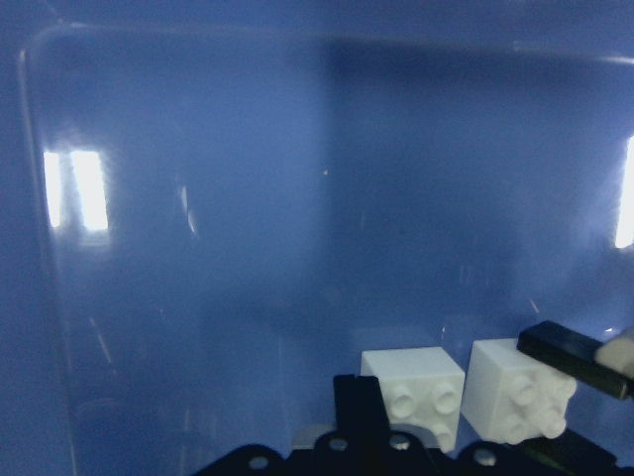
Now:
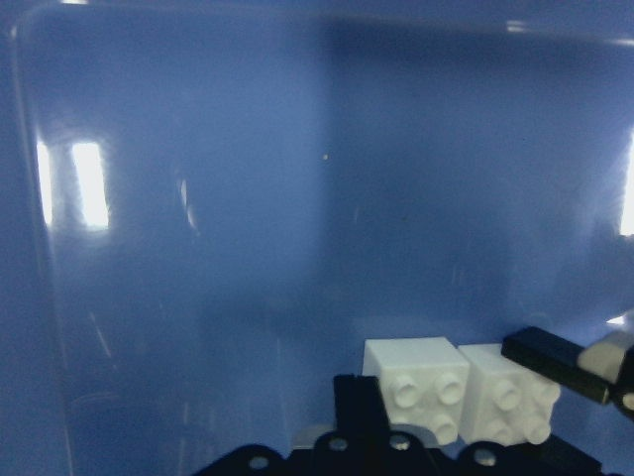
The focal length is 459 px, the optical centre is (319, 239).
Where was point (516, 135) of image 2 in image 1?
[514, 150]
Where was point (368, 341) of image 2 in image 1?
[364, 352]
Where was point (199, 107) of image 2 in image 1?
[201, 122]
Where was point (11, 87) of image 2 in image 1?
[18, 103]
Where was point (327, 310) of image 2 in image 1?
[325, 321]
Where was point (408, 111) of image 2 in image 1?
[407, 127]
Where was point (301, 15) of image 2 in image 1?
[302, 33]
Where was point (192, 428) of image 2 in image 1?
[192, 434]
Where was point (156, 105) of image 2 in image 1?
[159, 120]
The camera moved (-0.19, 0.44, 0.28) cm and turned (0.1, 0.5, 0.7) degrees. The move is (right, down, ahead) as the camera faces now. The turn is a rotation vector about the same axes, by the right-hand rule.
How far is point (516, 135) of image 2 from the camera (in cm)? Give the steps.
Same point in image 1: (514, 150)
Lens distortion: small
Corrected for the turn = (514, 150) rotated by (-0.1, -0.5, -0.7) degrees = (508, 149)
Disparity in y = 149 - 135 = 14 px
Pixels from centre = 149 - 239 = -90 px
Depth = (focal length * move down - pixels from centre * move ahead) / disparity = (459 * 0.44 - (-90) * 0.28) / 14 = (201.96 - (-25.2)) / 14 = 227.16 / 14 = 16.2 cm
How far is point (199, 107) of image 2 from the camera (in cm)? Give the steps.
Same point in image 1: (201, 122)
Lens distortion: small
Corrected for the turn = (201, 122) rotated by (-0.1, -0.5, -0.7) degrees = (195, 124)
Disparity in y = 124 - 107 = 17 px
Pixels from centre = 124 - 239 = -115 px
Depth = (focal length * move down - pixels from centre * move ahead) / disparity = (459 * 0.44 - (-115) * 0.28) / 17 = (201.96 - (-32.2)) / 17 = 234.16 / 17 = 13.8 cm
